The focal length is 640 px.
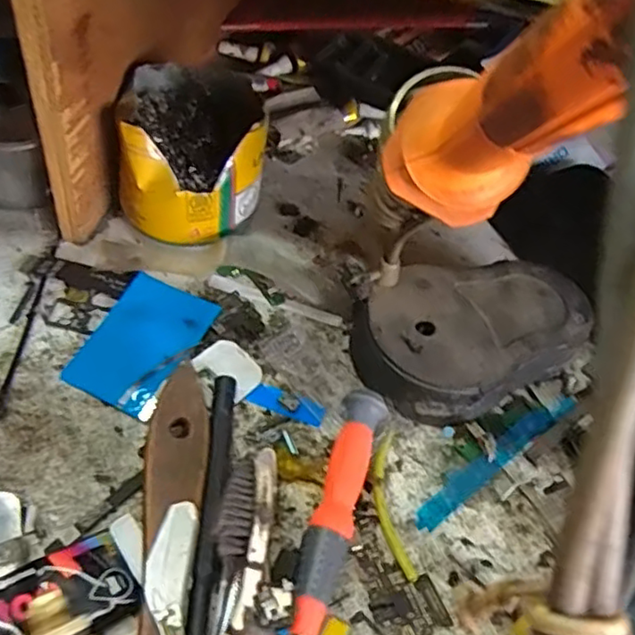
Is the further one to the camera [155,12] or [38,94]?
[155,12]

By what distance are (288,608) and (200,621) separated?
0.026m

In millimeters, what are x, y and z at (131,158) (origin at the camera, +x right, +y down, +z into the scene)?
(-76, -65, 250)

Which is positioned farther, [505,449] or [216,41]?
[216,41]

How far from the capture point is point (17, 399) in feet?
0.742

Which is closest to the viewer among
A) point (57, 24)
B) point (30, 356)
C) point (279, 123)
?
point (57, 24)

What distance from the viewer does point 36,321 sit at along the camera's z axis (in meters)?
0.250

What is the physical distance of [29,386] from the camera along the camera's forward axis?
23.1cm

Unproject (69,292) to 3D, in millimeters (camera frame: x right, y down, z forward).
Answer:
(-106, -11, 261)

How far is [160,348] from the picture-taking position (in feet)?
0.809

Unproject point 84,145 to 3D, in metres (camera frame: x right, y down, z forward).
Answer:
(-0.098, -0.072, 0.255)

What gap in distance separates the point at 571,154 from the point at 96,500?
0.302 meters

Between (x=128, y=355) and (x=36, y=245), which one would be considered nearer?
(x=128, y=355)

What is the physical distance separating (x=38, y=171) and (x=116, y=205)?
39 millimetres

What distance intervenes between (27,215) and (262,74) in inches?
6.78

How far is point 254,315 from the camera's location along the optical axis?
0.869 ft

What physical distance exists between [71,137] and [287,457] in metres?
0.149

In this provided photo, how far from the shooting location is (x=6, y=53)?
0.837 ft

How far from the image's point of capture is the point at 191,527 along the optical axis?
0.195 m

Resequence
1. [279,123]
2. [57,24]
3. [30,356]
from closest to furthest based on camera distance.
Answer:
[57,24] < [30,356] < [279,123]

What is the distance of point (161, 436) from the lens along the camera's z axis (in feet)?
0.683

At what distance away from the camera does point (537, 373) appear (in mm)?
265
